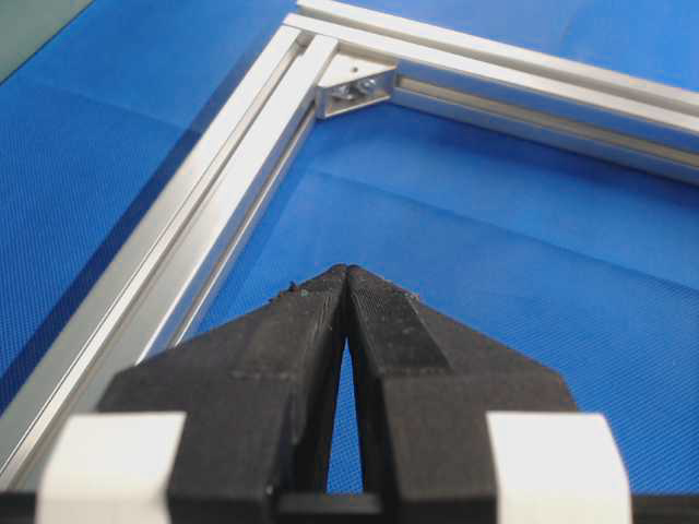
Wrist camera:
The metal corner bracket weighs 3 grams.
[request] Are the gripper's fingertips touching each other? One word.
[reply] Yes
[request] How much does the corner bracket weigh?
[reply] 3 grams
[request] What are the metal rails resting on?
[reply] The metal rails are on a blue textured surface.
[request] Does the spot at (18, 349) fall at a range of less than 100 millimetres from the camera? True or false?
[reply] False
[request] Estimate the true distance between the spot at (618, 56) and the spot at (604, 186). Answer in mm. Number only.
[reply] 109
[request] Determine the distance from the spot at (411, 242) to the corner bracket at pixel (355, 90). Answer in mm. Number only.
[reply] 87
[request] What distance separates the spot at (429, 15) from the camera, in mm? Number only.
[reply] 399
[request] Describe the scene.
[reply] A dark gripper with two fingers and white pads is held over a blue textured surface. Silver metal rails form a corner of a frame on the surface, with a small metal bracket fixed inside the corner.
